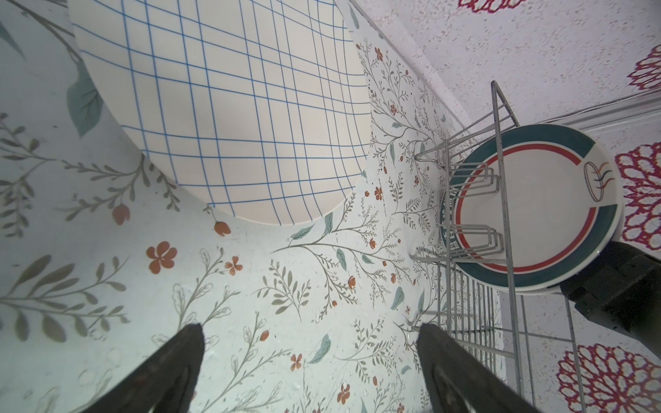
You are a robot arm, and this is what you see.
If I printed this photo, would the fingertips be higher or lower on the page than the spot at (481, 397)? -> The fingertips are higher in the photo.
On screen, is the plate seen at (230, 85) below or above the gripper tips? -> The plate seen at (230, 85) appears above the gripper tips in the image.
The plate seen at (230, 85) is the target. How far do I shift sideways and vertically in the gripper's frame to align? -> To line the gripper up with the plate seen at (230, 85) in its own frame, it should move 6.2 centimeters left and 8.5 centimeters up.
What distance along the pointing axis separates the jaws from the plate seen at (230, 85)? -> The forward offset of the plate seen at (230, 85) from the gripper's fingertips along the gripper's axis is 13.0 centimeters.
